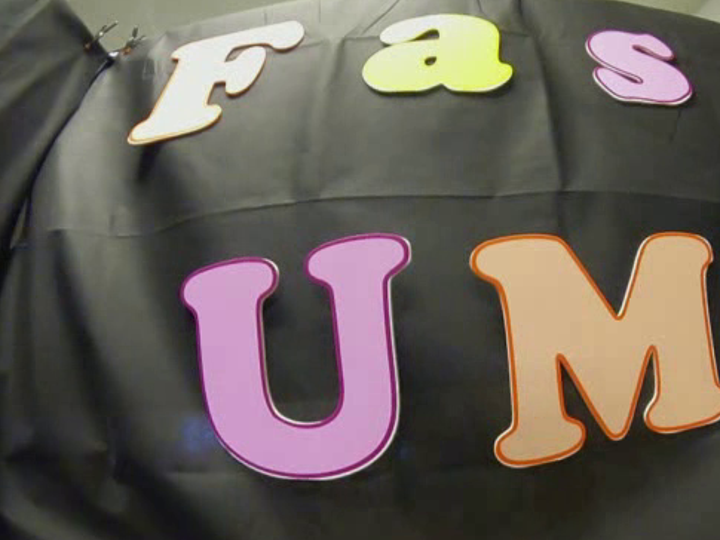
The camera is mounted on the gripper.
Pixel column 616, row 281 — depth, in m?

Depth: 0.561 m.

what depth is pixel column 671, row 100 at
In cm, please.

It's about 65.5 cm away.

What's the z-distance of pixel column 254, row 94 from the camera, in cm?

It's about 76.7 cm away.

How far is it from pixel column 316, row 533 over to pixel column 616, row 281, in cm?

Straight line: 54.9 cm.

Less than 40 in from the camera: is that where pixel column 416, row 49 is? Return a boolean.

true

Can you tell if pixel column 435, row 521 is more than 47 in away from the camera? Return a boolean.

false

